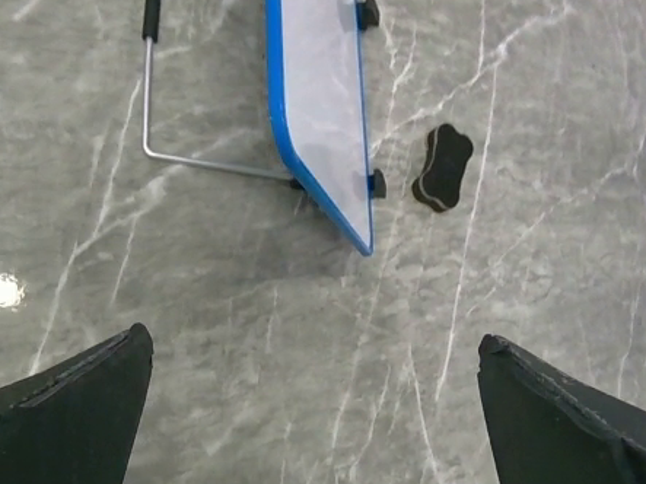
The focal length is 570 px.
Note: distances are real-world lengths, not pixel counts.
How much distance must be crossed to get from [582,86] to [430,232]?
293 mm

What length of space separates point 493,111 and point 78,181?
378 millimetres

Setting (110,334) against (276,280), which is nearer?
(110,334)

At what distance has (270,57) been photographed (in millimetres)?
229

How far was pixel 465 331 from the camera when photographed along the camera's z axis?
472 mm

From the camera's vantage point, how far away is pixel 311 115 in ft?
0.885

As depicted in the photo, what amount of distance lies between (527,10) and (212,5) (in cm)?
35.3

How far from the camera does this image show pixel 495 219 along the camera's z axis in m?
0.517

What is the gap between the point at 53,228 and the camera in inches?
13.46

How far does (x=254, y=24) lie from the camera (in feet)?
1.451

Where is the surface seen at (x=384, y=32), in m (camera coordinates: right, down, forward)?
(0.053, -0.181, 0.504)

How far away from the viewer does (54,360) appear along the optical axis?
32.5 cm

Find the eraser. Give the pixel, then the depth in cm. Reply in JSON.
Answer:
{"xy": [444, 166], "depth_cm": 47.5}

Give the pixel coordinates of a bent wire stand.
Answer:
(148, 112)

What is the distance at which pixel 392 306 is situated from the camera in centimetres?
44.3

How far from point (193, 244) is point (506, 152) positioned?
0.320 m

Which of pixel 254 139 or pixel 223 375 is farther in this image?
pixel 254 139

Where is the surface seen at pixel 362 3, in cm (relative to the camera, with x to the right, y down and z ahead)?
(3.2, -19.3, 47.4)

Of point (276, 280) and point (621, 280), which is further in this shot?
point (621, 280)

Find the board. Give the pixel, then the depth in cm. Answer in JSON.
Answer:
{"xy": [317, 70], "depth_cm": 29.3}
